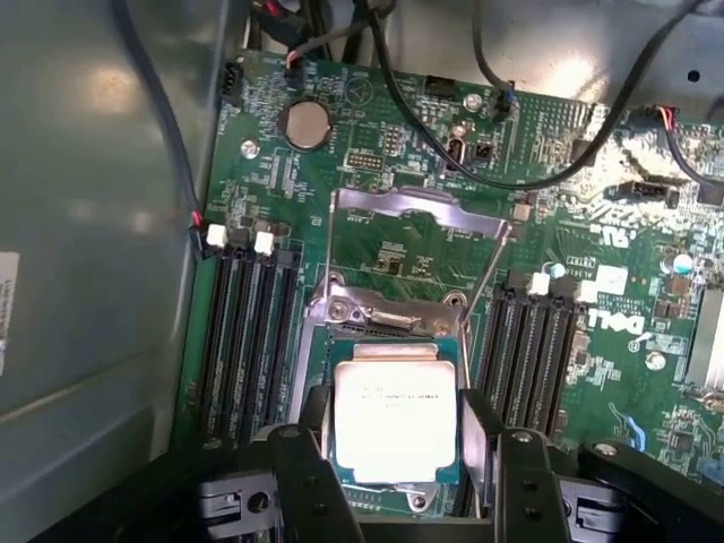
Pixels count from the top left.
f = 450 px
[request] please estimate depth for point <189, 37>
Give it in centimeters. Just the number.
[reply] 16.8
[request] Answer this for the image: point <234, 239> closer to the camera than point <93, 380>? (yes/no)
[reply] no
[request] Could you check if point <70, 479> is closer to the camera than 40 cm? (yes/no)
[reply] yes
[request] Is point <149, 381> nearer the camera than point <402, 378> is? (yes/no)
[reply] no
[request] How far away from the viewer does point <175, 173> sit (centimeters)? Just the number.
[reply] 17.8
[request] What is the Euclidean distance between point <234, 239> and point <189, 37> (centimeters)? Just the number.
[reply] 7.9
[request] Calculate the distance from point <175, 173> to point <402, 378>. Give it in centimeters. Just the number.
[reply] 12.0
